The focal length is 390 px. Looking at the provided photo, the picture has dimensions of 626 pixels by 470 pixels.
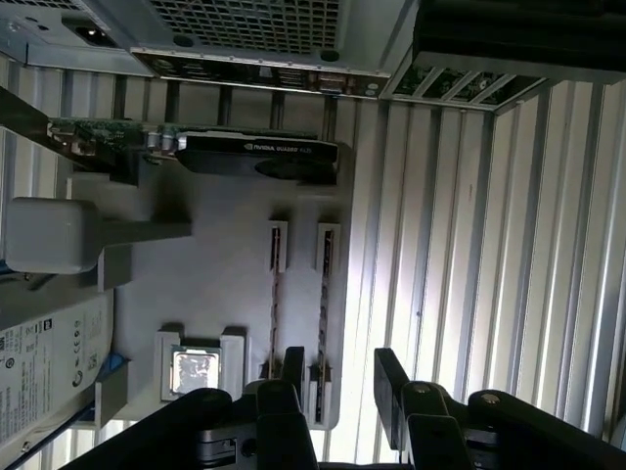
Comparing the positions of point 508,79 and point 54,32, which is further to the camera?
point 54,32

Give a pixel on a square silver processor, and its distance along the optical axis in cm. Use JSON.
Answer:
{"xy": [196, 370], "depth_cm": 27.8}

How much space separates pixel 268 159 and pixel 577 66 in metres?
0.15

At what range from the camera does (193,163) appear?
9.06 inches

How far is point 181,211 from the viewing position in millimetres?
281

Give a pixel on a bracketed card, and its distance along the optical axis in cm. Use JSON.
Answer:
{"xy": [259, 155], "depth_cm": 21.1}

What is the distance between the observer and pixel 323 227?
0.27 m

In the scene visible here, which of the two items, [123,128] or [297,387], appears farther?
[123,128]

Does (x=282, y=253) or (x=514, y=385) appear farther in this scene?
(x=514, y=385)

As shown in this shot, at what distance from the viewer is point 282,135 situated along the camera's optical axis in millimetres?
211

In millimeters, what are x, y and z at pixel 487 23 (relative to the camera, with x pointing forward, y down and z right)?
(144, -81, 66)

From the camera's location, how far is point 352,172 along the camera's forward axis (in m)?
0.28

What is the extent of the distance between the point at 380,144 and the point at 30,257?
0.22 m

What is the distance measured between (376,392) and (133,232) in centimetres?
13.9

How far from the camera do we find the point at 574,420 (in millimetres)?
303

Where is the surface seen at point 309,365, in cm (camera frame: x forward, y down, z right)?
(29.0, 9.5, -0.3)

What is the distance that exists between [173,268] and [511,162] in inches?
10.41

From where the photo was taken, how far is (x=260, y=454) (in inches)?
3.03

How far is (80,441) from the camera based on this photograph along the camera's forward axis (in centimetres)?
29.9
